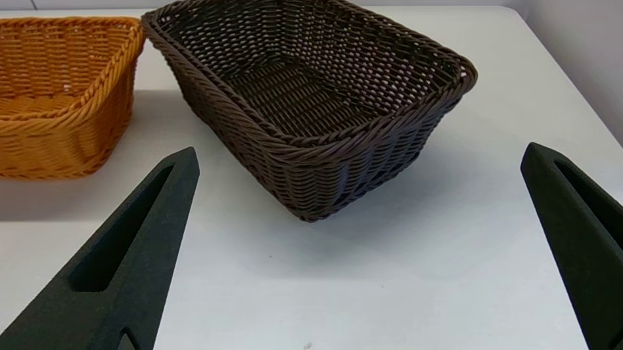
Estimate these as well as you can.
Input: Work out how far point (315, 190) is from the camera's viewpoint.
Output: Depth: 29.5 centimeters.
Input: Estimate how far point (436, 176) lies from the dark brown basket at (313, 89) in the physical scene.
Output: Looks like 17.1 centimeters.
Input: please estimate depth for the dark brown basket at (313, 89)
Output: Close to 45.8 centimeters.
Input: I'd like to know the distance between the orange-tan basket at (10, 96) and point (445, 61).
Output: About 47.5 centimeters.
